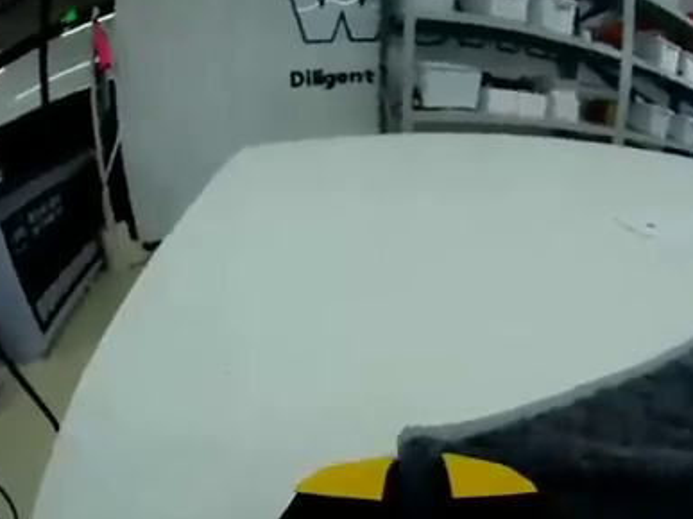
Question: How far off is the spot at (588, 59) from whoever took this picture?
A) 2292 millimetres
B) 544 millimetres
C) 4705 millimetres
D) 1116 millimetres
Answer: A

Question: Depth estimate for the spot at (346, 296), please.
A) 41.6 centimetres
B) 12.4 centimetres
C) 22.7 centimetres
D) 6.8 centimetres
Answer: C

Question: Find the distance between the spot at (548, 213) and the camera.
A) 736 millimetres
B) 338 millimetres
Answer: B

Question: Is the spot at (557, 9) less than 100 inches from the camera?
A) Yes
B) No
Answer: A

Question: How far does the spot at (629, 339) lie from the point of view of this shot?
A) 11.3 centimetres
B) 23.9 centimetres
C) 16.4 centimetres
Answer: C

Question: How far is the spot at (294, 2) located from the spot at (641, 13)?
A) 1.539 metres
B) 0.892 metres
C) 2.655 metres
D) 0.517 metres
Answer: C

